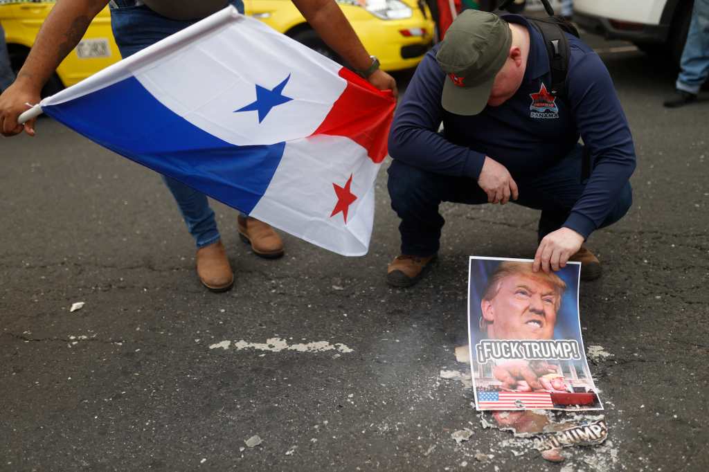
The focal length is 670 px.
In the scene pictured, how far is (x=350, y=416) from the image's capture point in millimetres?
2227

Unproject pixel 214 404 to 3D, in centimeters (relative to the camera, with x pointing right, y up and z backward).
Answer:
(-49, -59, -234)

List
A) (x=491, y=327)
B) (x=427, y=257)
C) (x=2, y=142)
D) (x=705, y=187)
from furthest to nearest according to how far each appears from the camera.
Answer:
(x=2, y=142)
(x=705, y=187)
(x=427, y=257)
(x=491, y=327)

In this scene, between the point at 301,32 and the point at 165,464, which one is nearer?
the point at 165,464

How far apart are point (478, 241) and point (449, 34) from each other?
51.5 inches

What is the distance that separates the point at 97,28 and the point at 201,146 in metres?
3.70

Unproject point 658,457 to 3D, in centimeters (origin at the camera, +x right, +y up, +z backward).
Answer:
(89, -65, -195)

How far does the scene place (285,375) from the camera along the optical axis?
2.46 meters

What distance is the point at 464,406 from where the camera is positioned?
7.29 ft

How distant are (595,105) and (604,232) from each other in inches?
42.8

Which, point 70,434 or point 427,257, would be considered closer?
point 70,434

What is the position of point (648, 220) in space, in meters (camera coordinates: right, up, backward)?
(1.46, 0.08, -3.34)

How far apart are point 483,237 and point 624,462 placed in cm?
154

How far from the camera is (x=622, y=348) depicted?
2.44 meters

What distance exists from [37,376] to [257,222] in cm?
126

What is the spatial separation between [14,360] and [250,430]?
1.13m

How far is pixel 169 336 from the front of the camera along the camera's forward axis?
2.77 metres

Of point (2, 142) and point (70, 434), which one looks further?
point (2, 142)

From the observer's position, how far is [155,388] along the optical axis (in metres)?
2.45

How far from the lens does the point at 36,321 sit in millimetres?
2945

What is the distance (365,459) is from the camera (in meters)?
2.05

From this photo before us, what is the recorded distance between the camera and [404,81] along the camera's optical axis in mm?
6445

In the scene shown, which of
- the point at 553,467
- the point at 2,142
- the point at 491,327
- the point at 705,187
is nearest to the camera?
the point at 553,467
